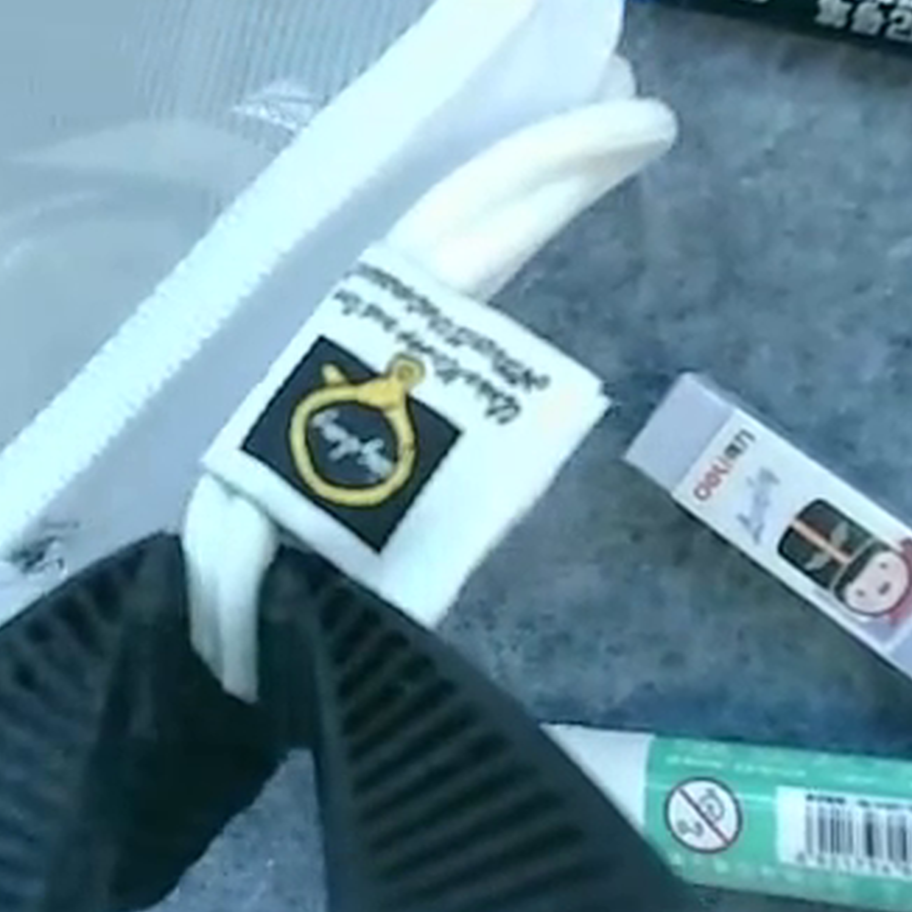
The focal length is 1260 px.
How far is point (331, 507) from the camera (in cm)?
12.3
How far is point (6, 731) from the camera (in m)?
0.10
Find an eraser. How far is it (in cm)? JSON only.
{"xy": [851, 555], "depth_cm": 16.5}
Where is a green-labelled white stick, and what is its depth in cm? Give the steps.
Pixel: (857, 832)
Edges: (844, 905), (860, 757)
Size in the image = √((860 − 844)² + (905 − 757)²) = 149 px
Actual size ≈ 1.9 cm
Distance from the camera = focal length × actual size / size in the image = 1260 × 1.9 / 149 = 16.1 cm
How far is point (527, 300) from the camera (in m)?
0.20
